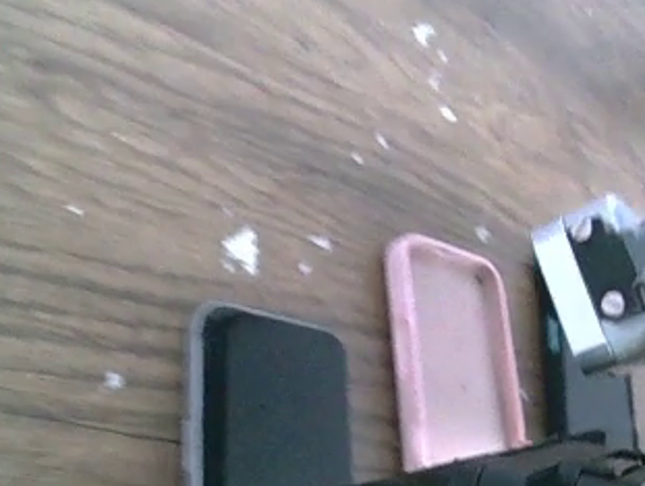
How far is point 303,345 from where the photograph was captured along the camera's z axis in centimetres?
30.6

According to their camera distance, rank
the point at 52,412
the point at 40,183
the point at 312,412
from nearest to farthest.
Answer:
1. the point at 52,412
2. the point at 40,183
3. the point at 312,412

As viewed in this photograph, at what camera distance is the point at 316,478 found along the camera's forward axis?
287 millimetres

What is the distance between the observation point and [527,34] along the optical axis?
536 millimetres

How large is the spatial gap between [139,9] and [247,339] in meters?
0.131

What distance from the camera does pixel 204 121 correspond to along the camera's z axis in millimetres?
321

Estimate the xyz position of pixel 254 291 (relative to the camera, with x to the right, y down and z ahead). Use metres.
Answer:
(-0.026, 0.019, 0.308)

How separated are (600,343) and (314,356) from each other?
0.461 ft

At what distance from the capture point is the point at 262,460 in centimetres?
27.4

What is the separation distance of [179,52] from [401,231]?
127 mm

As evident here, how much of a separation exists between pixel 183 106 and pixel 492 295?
18.1cm

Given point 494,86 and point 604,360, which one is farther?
point 494,86

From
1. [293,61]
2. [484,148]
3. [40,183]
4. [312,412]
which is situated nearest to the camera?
[40,183]

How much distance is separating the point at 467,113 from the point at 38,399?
0.295 metres

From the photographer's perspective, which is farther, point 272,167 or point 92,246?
point 272,167

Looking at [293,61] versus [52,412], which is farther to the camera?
[293,61]

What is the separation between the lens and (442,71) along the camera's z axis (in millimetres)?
451

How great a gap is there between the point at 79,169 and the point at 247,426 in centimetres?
10.3

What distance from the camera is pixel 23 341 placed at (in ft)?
0.792

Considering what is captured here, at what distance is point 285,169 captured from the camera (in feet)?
1.123

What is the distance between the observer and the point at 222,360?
0.278 meters

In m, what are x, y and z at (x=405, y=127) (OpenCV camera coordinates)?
(0.041, -0.056, 0.411)

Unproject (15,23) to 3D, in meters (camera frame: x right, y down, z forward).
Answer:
(-0.101, -0.071, 0.279)
